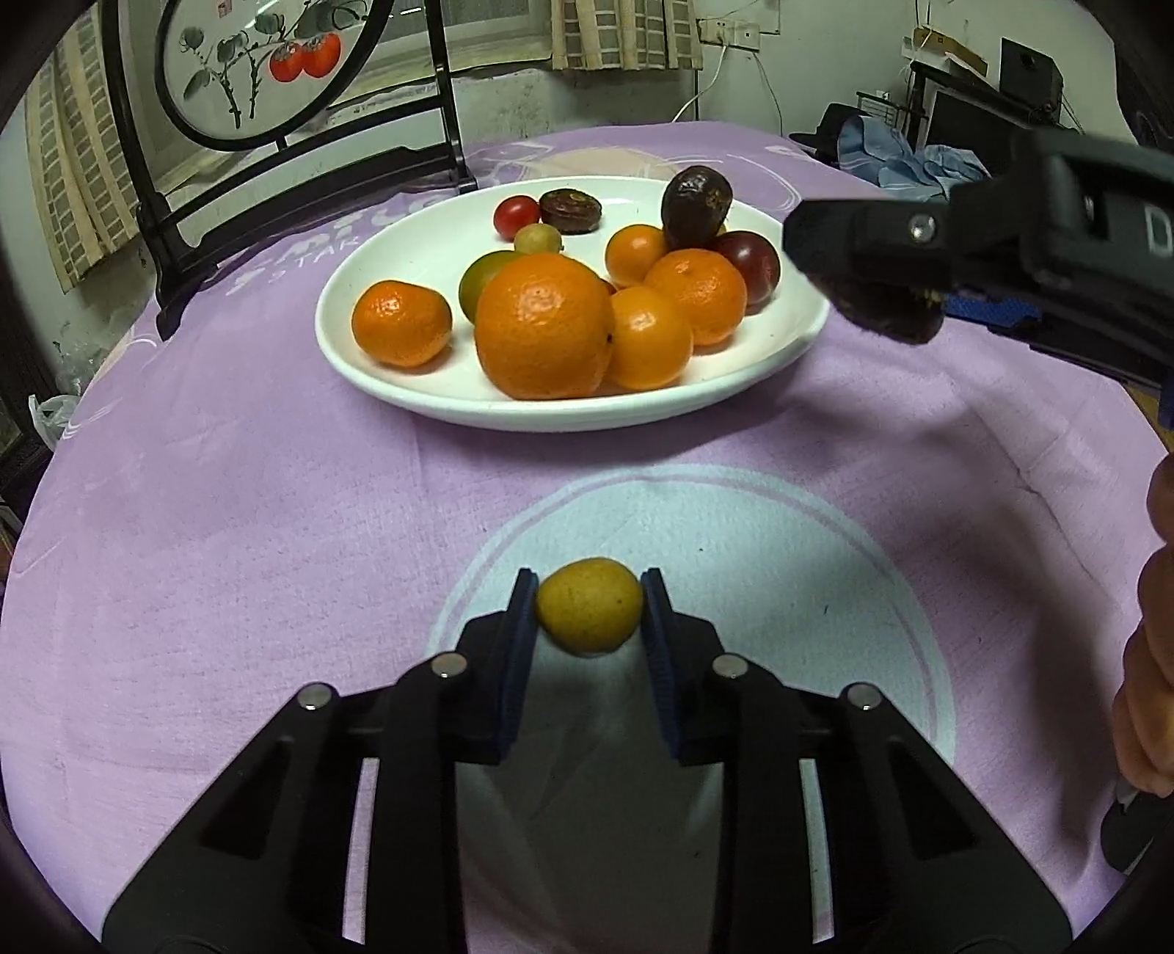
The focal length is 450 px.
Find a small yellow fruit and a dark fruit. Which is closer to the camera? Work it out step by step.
Small yellow fruit: pixel (588, 615), depth ~ 10.3 cm
Dark fruit: pixel (891, 318), depth ~ 7.9 cm
Compare the depths: 7.9 < 10.3
Closer to the camera: dark fruit
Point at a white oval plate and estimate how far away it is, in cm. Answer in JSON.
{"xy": [412, 374], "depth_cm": 17.2}
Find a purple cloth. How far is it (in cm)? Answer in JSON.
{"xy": [257, 514], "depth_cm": 14.6}
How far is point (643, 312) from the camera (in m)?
0.14
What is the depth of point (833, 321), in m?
0.20
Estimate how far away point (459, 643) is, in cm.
8.9
